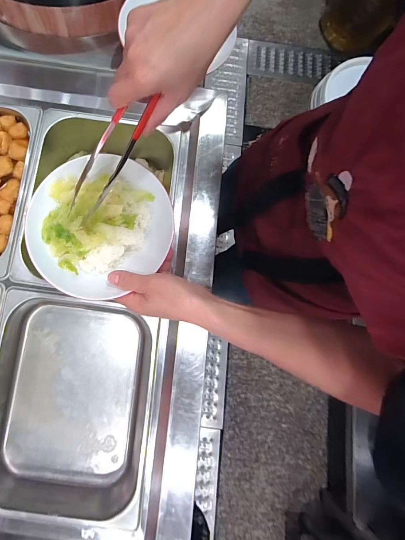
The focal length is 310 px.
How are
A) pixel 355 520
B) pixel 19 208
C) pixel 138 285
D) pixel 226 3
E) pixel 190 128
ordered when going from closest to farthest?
pixel 226 3 → pixel 138 285 → pixel 19 208 → pixel 190 128 → pixel 355 520

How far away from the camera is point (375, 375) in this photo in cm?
35.4

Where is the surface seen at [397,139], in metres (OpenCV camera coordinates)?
(0.109, -0.081, 0.201)

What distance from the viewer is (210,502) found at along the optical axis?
4.288ft

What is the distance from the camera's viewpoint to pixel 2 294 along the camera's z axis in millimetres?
475

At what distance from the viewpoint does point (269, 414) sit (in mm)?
1385

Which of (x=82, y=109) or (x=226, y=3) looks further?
(x=82, y=109)

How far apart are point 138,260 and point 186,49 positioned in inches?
10.36

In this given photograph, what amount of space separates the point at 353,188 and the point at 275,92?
4.907ft

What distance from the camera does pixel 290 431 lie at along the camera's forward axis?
1402mm

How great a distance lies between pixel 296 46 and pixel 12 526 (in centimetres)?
196.8

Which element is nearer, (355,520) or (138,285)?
(138,285)

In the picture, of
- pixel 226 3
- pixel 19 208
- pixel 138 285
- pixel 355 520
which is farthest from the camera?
pixel 355 520

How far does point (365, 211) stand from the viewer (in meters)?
0.231

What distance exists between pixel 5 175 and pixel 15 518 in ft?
1.735

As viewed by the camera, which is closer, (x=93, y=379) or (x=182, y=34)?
(x=182, y=34)

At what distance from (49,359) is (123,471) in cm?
21.2

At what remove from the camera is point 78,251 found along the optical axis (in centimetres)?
38.6

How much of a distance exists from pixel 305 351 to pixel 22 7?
67.6 centimetres

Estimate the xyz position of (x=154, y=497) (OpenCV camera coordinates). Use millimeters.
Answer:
(-86, 328, 530)

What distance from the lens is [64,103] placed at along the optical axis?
502mm

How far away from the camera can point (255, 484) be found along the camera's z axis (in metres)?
1.349

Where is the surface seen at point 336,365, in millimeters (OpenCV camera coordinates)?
(122, 85, 365)
